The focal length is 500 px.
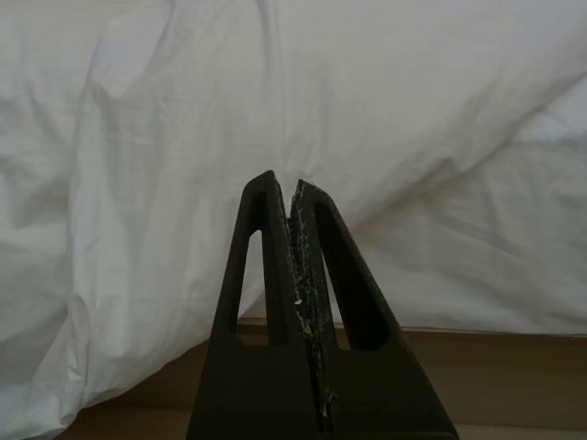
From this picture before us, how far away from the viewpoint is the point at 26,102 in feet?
1.447

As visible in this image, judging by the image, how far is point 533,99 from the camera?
16.78 inches

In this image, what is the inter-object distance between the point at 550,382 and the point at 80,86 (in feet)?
2.289

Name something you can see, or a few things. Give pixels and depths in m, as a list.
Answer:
- duvet (64,133): 0.436 m

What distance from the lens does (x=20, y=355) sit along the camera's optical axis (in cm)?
46.9

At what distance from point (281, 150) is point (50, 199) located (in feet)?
0.718

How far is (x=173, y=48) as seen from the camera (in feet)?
1.376

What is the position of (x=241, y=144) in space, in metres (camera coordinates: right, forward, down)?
(-0.042, 0.395, -0.059)

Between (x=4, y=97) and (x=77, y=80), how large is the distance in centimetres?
7.1

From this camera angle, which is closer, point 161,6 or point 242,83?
point 242,83

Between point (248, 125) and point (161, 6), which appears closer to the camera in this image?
point (248, 125)

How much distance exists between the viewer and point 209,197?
1.305 ft

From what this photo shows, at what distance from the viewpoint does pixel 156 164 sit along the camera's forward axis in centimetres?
40.2

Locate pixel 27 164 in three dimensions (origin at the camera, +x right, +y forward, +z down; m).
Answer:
(-0.242, 0.437, -0.050)

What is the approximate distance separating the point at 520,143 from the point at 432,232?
0.107 meters

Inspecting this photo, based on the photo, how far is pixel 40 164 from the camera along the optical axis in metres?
0.437

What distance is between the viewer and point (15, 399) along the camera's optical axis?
495 millimetres
